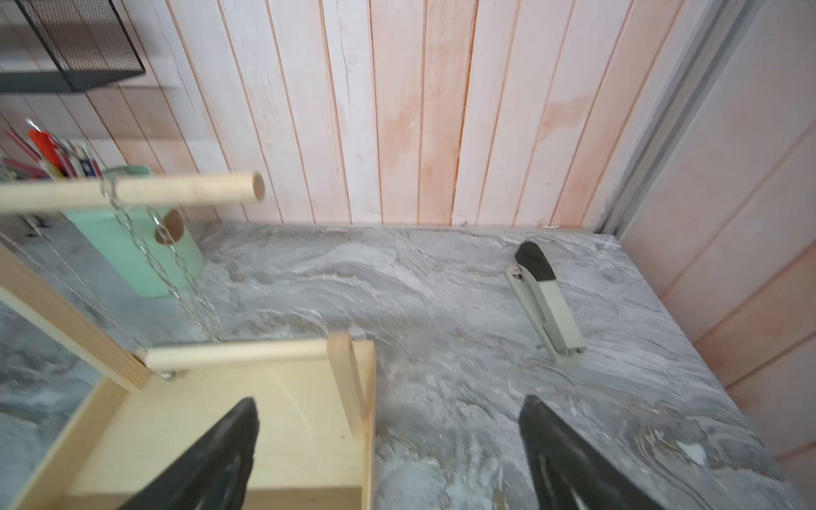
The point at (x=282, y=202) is 36 mm above the work surface.
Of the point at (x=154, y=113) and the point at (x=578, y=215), the point at (x=154, y=113) is higher.
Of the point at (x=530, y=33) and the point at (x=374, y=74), the point at (x=530, y=33) is higher.
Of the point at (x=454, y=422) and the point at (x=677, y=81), the point at (x=454, y=422) is lower.
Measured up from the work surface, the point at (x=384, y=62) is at 252 mm.
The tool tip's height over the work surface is 229 mm.
